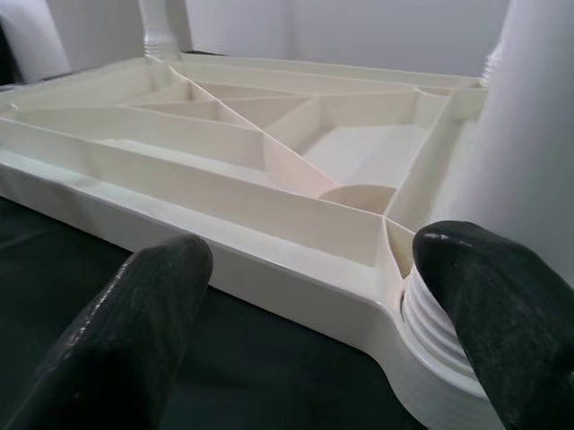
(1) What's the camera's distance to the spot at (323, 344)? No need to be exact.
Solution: 15 centimeters
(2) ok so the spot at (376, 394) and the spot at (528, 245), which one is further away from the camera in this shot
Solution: the spot at (376, 394)
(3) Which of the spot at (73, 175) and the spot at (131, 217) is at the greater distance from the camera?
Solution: the spot at (73, 175)
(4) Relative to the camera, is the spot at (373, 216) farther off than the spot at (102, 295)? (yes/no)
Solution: yes
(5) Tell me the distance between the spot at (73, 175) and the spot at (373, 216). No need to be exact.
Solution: 17 centimeters
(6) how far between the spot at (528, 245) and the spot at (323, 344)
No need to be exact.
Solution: 9 centimeters
